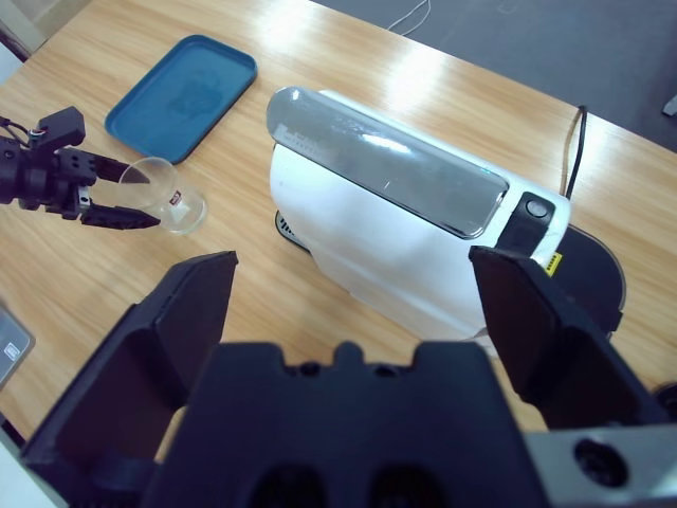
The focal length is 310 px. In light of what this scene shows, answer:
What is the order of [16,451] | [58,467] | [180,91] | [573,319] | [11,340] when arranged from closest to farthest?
[58,467]
[573,319]
[16,451]
[11,340]
[180,91]

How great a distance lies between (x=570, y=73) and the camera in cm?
139.9

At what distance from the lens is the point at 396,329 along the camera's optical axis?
0.389 meters

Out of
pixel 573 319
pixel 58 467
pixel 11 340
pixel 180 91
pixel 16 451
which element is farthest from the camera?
pixel 180 91

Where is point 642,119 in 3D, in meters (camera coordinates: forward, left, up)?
(1.312, -1.272, 0.646)

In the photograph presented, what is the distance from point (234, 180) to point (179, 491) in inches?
18.84

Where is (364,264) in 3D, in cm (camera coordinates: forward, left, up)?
(25.4, -1.3, 0.4)

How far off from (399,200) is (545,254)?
0.089 m

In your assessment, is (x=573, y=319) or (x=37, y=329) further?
(x=37, y=329)

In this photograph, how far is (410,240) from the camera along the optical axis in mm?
204

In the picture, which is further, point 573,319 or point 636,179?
point 636,179

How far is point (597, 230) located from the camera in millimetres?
408

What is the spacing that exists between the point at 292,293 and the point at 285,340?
0.060 meters

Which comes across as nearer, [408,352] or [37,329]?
[408,352]

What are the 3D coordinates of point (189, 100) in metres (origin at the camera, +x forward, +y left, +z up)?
(0.510, 0.257, 0.275)

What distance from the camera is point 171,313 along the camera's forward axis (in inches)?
3.03

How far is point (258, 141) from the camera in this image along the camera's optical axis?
0.483m

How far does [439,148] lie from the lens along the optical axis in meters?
0.210

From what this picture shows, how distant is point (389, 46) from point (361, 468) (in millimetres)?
623

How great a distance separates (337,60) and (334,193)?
0.419 metres

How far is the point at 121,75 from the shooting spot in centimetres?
54.1

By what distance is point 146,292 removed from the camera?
42.3 centimetres

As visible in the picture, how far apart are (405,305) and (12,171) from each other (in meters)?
0.388
